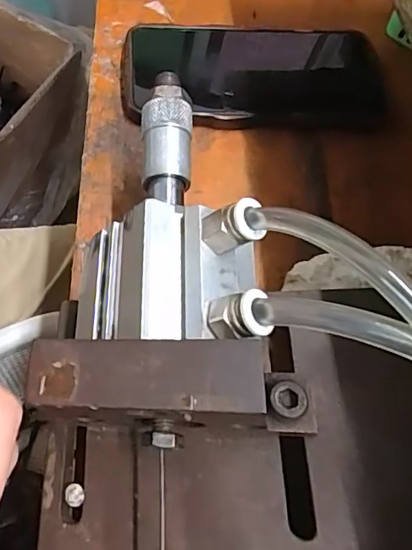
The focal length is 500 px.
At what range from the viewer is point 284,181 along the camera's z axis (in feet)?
1.029

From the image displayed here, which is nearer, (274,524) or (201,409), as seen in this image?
(201,409)

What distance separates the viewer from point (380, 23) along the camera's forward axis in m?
0.372

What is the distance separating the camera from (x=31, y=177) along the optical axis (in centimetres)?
73.5

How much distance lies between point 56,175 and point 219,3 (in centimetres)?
42.3

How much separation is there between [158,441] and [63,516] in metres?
0.062

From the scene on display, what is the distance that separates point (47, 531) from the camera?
20.7 cm

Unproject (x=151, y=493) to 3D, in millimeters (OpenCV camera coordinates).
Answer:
(-24, 80, 209)

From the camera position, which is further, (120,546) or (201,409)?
(120,546)

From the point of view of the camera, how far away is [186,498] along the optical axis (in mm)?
207

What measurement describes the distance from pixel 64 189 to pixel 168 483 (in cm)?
57.8

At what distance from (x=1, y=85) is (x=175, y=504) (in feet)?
2.794

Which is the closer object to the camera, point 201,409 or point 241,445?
point 201,409

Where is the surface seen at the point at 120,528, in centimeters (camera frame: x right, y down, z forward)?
(-3.5, 9.2, 20.6)

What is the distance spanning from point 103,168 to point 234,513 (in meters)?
0.182

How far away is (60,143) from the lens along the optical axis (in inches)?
26.91

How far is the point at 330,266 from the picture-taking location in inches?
10.13

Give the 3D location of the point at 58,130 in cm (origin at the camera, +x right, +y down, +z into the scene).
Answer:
(-21.1, -20.6, 66.3)

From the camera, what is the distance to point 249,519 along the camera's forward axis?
8.06 inches

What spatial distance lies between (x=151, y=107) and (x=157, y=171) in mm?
33

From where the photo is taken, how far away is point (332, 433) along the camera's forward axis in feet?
0.699
